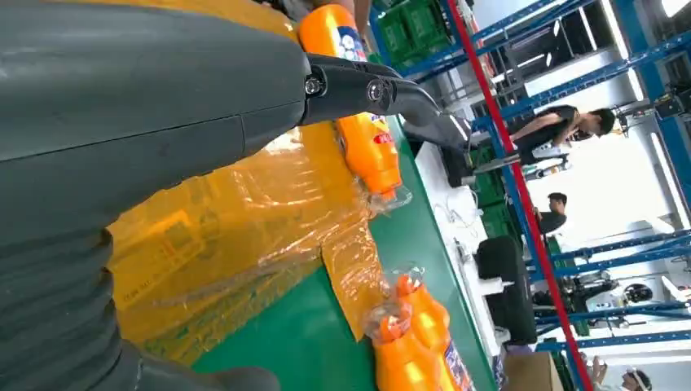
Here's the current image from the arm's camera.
How long would a straight line from pixel (353,39) to pixel (286,20) be?
[a] 6.5 in [b] 3.8 in [c] 11.0 in [d] 18.7 in
b
Is pixel (315,45) less than 30 in away from where the picture was taken?
[a] Yes [b] No
a
Is distance camera to pixel (286,20) smaller than 10 in?
[a] Yes [b] No
b
Tell me: pixel (130,326) or pixel (344,124), which is nearer the camera?
[a] pixel (130,326) [b] pixel (344,124)
a
Depth of pixel (353,39) from the viewer?
[a] 11.0 in [b] 18.9 in
b
